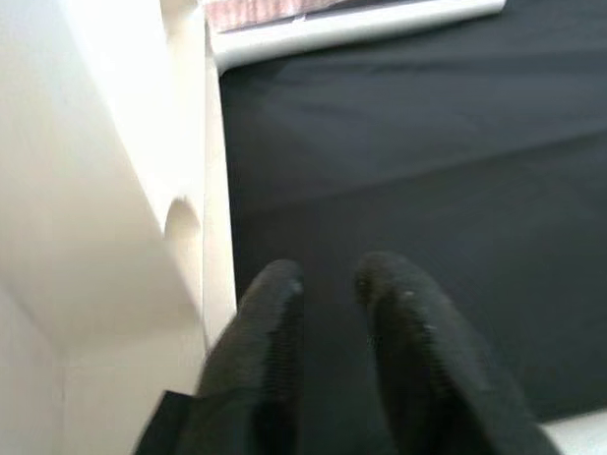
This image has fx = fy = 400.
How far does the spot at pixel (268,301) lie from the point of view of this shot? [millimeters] 75 millimetres
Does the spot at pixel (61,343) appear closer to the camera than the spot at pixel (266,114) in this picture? yes
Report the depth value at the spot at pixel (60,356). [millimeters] 108 millimetres
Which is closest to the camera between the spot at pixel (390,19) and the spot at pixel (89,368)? the spot at pixel (89,368)
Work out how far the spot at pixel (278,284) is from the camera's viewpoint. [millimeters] 80 millimetres
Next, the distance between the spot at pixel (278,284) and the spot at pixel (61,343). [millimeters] 68 millimetres
